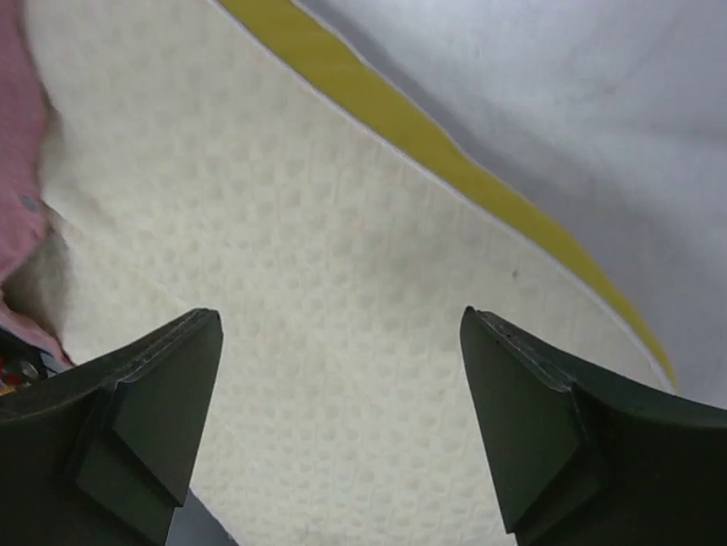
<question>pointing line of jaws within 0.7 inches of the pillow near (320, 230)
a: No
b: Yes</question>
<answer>a</answer>
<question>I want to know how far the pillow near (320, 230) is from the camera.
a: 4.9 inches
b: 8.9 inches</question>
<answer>b</answer>
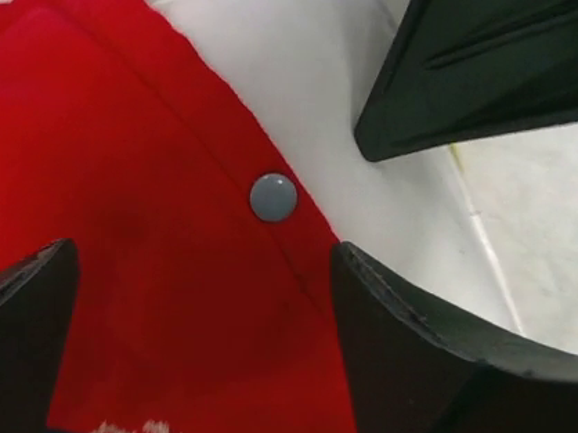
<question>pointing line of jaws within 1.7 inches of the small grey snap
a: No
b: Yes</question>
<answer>b</answer>
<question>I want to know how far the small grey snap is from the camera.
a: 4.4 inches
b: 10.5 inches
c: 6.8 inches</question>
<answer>c</answer>
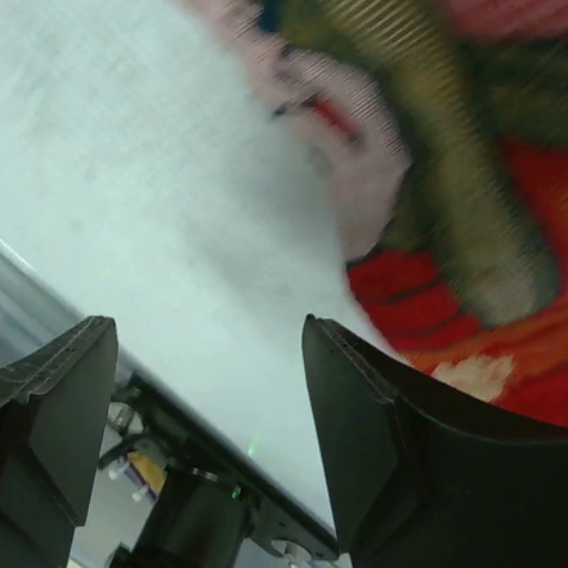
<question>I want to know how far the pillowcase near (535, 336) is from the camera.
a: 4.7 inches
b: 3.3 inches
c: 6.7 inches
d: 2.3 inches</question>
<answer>c</answer>
